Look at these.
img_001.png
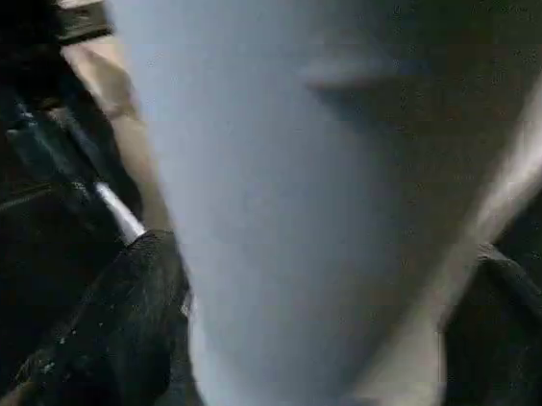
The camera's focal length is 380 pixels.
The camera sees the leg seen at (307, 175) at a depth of 2 inches.
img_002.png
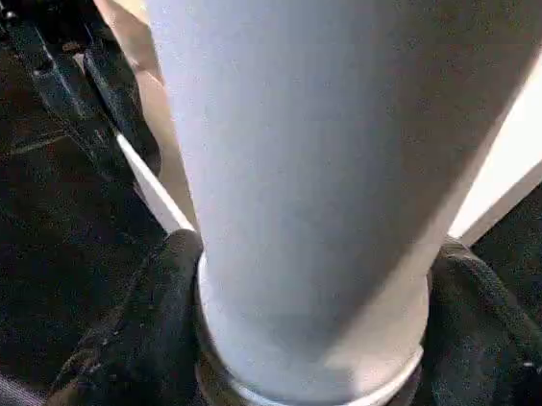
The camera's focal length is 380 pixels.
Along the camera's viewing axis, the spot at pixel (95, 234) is 8 inches out.
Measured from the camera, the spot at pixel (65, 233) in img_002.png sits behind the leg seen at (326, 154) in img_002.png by 6 inches.
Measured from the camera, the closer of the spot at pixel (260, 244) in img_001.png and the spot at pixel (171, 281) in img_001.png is the spot at pixel (260, 244) in img_001.png.
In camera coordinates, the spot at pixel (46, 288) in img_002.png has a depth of 7 inches.
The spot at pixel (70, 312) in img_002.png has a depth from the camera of 7 inches.
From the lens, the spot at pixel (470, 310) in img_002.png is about 3 inches away.
